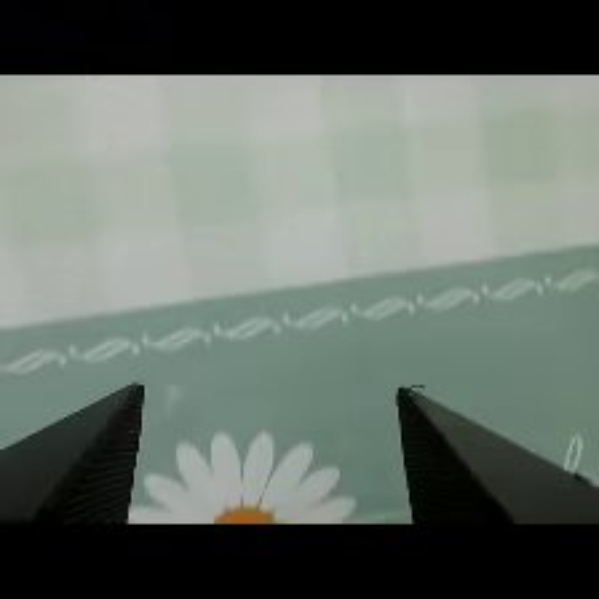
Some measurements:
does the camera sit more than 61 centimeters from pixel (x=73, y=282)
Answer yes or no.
No.
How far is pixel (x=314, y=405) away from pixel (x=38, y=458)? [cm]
23.9 centimeters.
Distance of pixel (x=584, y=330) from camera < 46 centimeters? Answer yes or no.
Yes.
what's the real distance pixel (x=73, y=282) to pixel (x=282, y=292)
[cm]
9.8 centimeters.
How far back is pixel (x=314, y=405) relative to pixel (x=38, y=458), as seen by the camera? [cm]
23.2 centimeters.
